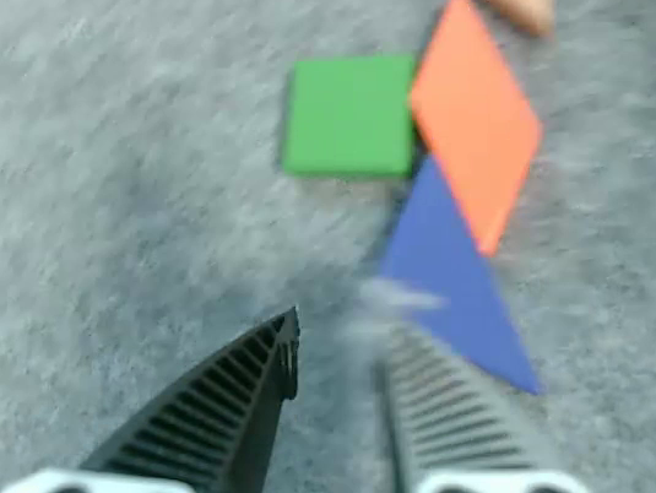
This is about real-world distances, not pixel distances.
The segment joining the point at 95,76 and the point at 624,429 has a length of 20.1 cm.
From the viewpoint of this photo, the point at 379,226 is 15.7 cm away.
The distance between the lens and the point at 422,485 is 7.7 cm.
